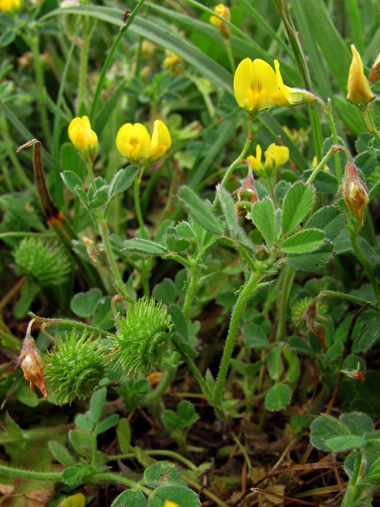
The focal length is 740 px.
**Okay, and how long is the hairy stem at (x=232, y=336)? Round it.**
2 centimeters

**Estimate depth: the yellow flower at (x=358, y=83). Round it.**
11 centimeters

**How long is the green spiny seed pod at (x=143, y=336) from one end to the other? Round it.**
1 centimeter

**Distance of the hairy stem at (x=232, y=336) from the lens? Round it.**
12 centimeters

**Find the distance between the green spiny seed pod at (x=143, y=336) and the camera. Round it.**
11 centimeters

